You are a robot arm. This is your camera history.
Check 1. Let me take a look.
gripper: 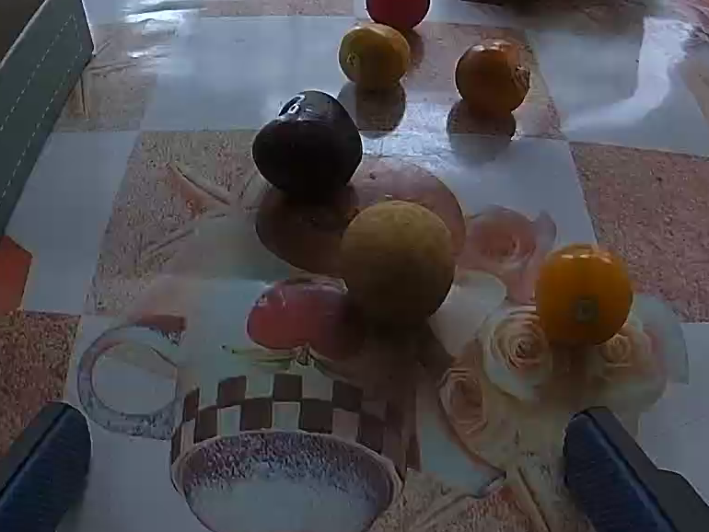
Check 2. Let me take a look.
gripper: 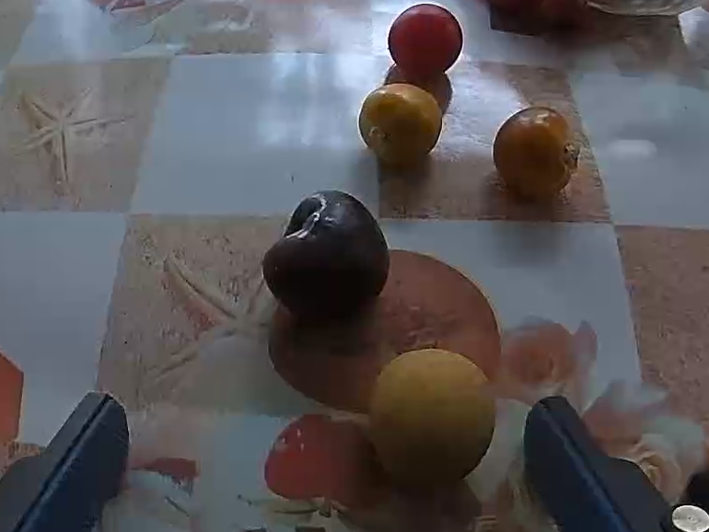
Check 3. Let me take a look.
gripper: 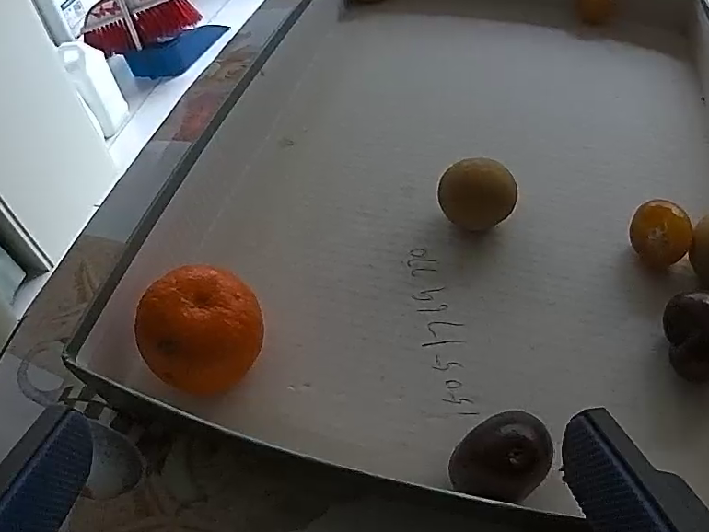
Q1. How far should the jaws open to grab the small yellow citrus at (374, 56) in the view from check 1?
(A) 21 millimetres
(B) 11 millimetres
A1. A

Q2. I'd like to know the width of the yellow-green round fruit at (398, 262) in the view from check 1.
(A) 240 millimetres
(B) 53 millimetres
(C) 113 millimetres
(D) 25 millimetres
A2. D

